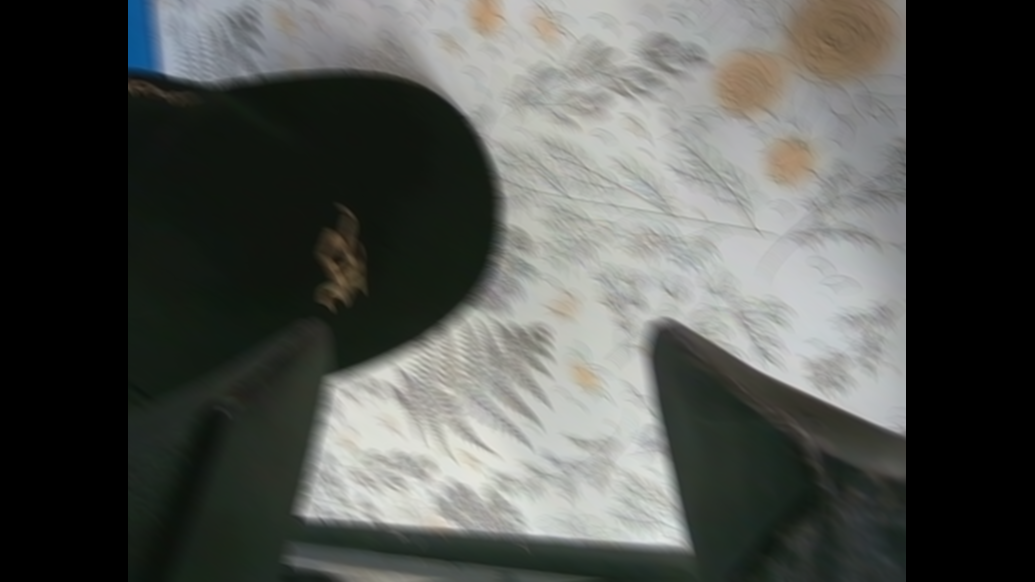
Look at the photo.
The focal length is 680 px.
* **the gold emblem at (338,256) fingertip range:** 17.6 cm.
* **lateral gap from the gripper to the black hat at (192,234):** Left 11.5 cm.
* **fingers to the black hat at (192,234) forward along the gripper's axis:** 8.7 cm.
